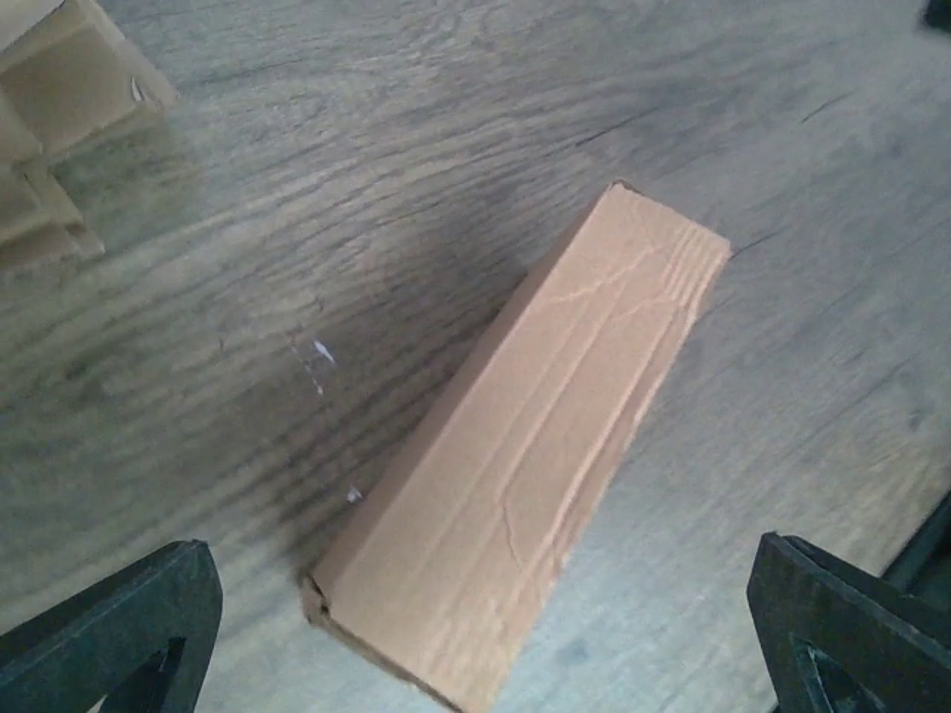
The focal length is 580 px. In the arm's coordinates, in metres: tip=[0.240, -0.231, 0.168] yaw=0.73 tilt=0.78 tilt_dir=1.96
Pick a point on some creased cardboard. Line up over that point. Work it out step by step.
Creased cardboard: at (437, 578)
Going straight down, the gripper lands at: (407, 560)
Gap right in the picture ≈ 0.008 m
Gap up in the picture ≈ -0.005 m
Picture right, in the arm's axes = (cos(yaw), sin(yaw)) = (cos(0.73), sin(0.73)) = (0.745, 0.667)
Picture up, in the arm's axes = (-sin(yaw), cos(yaw)) = (-0.667, 0.745)
Move = gap right · picture right + gap up · picture up = 0.008 · (0.745, 0.667) + (-0.005) · (-0.667, 0.745) = (0.009, 0.002) m
Goal = tip + move = (0.240, -0.231) + (0.009, 0.002) = (0.249, -0.229) m
Length of the move = √(0.009² + 0.002²) = 0.009 m
Lined up to begin with (within 0.02 m)? 0.009 < 0.02, so yes
